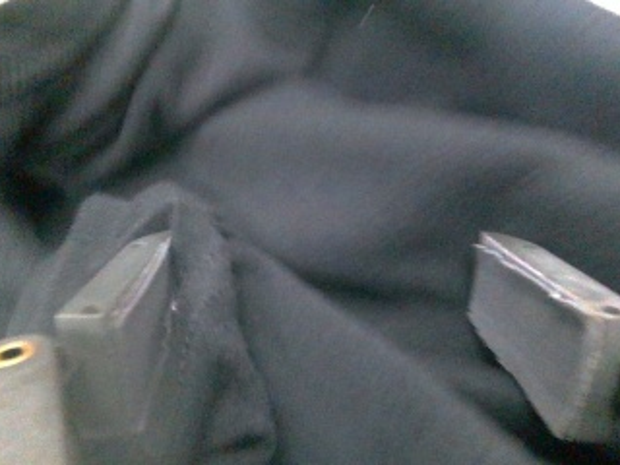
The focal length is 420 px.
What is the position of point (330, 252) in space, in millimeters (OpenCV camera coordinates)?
(4, 5, 95)

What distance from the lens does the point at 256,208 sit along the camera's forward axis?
10.5 cm

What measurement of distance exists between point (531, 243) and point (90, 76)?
0.126 metres

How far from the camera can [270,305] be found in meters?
0.087

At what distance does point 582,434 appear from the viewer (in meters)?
0.071

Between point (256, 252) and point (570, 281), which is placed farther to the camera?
point (256, 252)

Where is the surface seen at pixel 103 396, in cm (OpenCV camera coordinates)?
(-3.2, 2.5, 6.2)

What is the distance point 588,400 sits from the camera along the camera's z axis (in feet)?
0.225

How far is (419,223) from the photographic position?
0.095 m

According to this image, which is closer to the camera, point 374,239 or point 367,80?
point 374,239

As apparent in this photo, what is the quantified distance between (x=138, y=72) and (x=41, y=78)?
0.086 ft

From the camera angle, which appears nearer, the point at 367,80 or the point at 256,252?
the point at 256,252

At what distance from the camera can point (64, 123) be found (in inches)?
4.85

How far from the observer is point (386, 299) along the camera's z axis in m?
0.096

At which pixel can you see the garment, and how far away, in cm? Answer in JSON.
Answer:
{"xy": [421, 146], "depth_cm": 9.8}

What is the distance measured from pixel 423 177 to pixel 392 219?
1.2 cm

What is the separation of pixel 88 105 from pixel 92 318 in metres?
0.087

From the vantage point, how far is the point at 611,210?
0.086 metres
